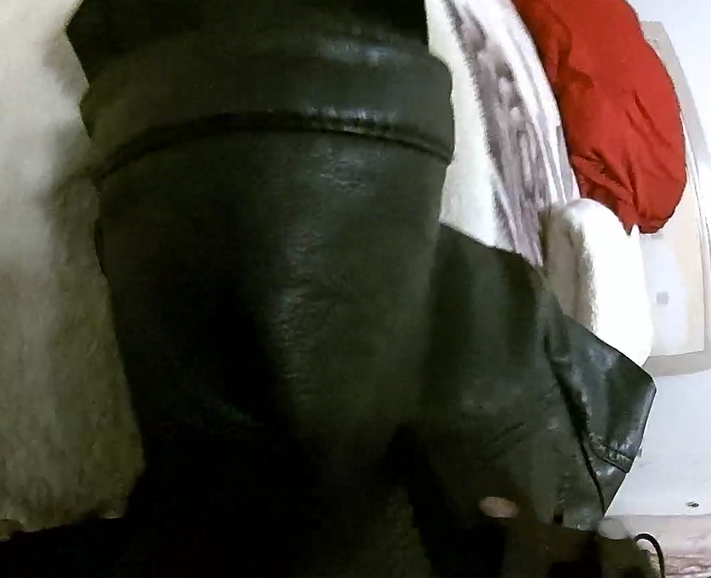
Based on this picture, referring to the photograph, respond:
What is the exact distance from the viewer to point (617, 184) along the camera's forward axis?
858mm

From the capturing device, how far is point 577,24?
0.757 m

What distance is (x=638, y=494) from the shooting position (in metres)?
1.422

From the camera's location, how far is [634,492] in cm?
143.3

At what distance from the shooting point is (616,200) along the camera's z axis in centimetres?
90.7

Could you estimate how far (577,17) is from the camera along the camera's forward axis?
75.8 centimetres

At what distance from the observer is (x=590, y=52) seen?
76.2 centimetres

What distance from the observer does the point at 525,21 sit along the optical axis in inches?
30.49
